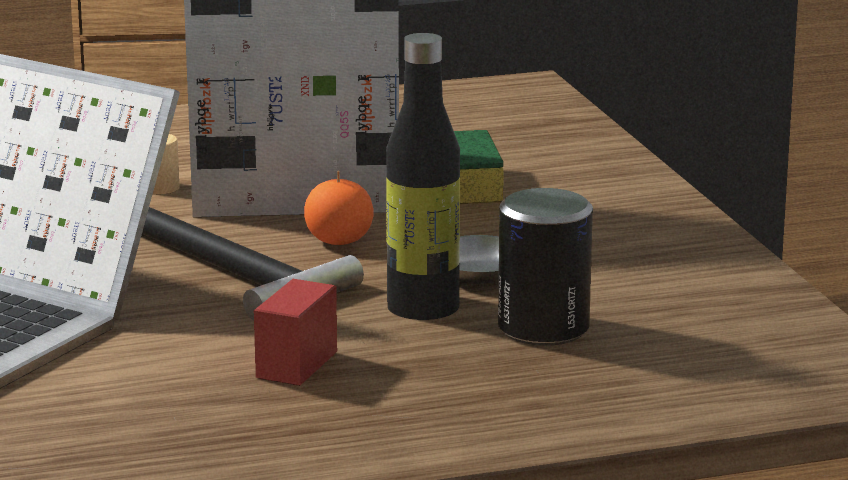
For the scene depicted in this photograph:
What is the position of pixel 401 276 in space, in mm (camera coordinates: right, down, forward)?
(-18, 30, 1884)

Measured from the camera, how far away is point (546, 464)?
1.651 m

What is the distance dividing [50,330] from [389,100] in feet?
1.347

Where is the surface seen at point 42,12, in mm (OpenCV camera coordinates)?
(-907, -541, 5489)

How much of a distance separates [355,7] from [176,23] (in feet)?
4.887

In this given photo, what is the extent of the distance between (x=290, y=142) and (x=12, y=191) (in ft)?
0.902

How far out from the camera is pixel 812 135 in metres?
4.645

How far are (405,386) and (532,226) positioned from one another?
0.161m

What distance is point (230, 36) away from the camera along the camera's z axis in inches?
80.76

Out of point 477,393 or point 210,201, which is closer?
point 477,393

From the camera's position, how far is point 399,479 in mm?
1629

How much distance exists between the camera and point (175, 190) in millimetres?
2174

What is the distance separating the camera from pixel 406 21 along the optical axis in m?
3.109

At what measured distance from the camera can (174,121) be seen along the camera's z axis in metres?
2.370

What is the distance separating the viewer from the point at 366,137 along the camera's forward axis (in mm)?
2095

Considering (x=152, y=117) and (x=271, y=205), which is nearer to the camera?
(x=152, y=117)

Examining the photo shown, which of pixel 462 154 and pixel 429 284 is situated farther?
pixel 462 154
